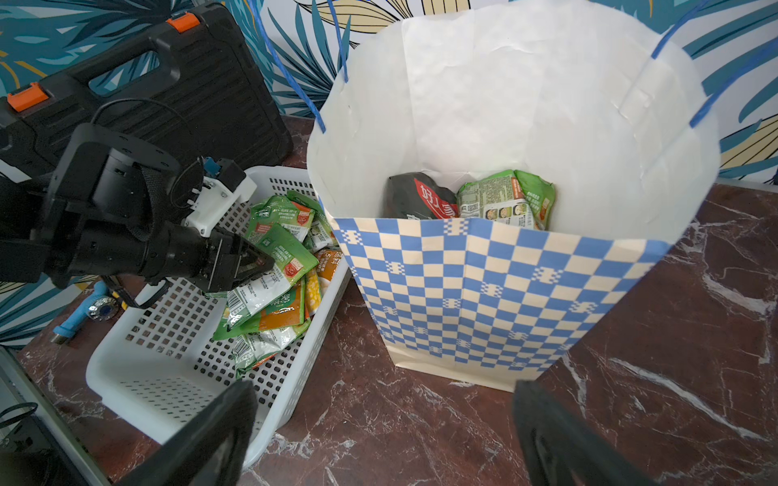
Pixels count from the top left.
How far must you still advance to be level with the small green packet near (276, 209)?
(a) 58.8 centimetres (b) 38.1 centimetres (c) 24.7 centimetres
b
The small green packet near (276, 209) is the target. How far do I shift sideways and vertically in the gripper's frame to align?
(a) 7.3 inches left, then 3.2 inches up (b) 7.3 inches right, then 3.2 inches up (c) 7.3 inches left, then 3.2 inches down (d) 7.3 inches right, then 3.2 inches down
c
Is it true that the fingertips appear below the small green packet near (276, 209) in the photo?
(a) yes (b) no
a
